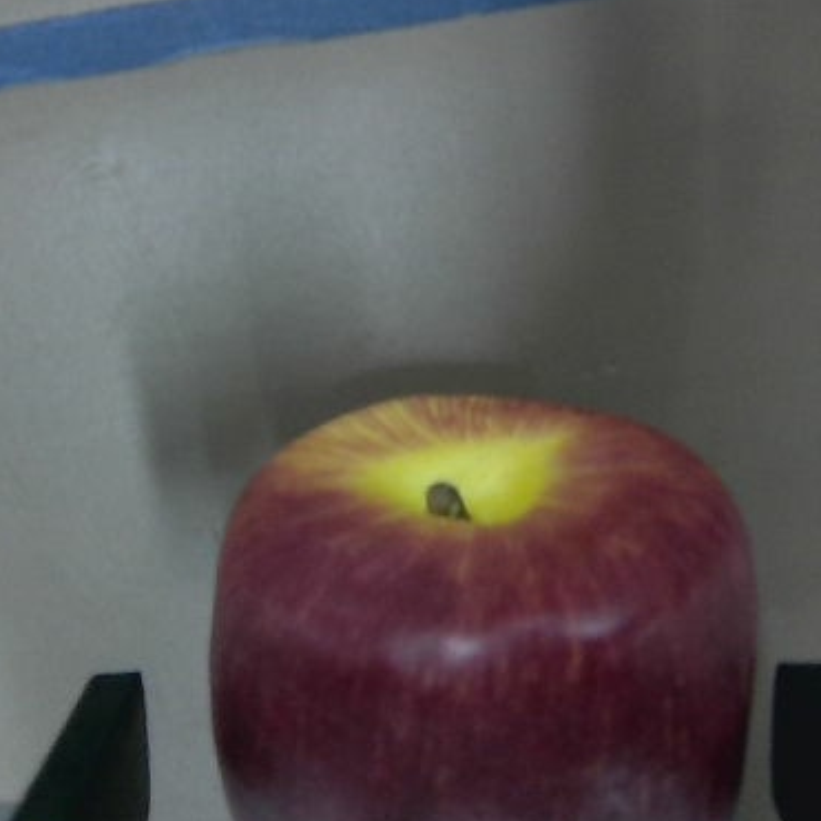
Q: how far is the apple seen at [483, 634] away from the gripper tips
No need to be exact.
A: About 5 cm.
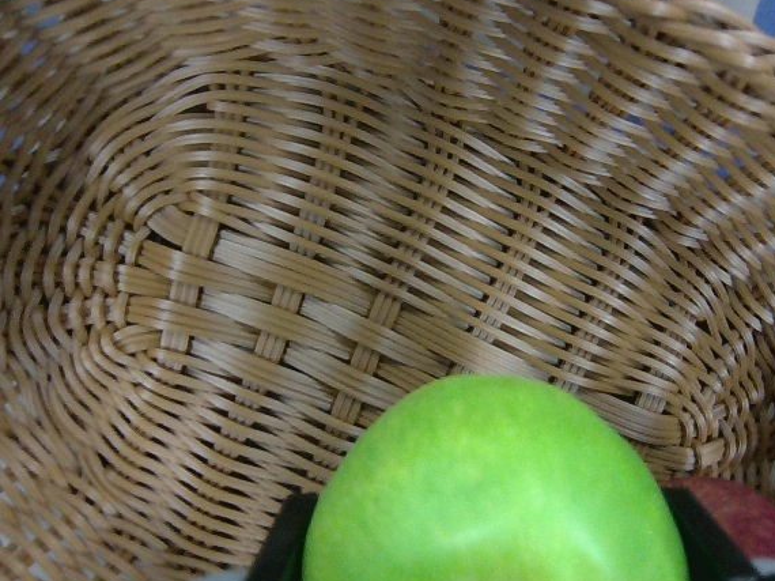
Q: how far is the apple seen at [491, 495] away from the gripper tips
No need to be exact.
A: About 5 cm.
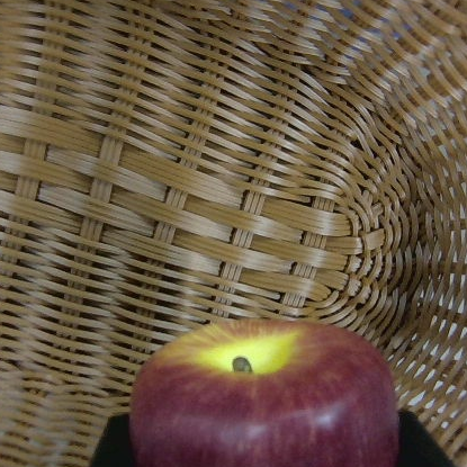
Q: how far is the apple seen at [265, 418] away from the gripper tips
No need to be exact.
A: About 5 cm.
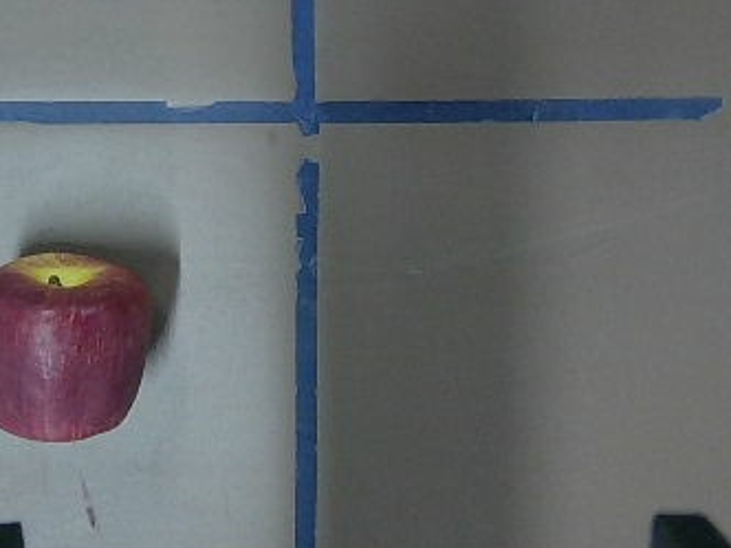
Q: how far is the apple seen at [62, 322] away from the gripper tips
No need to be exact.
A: About 26 cm.
